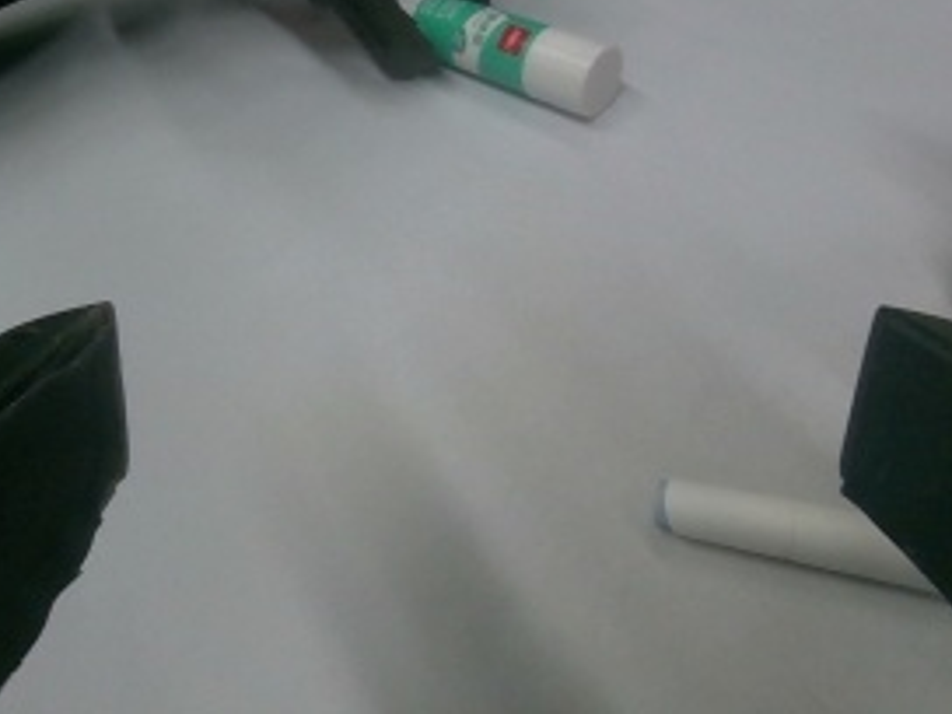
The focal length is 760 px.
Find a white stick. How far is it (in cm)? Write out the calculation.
Position in the image: (792, 530)
Edges: (792, 561), (805, 503)
Size in the image = √((805 - 792)² + (561 - 503)²) = 59 px
Physical size ≈ 1.2 cm
Distance from the camera = focal length · physical size / size in the image = 760 · 1.2 / 59 = 15.5 cm
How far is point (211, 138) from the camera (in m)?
0.308
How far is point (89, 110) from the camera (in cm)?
33.9
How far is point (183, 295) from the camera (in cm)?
25.4
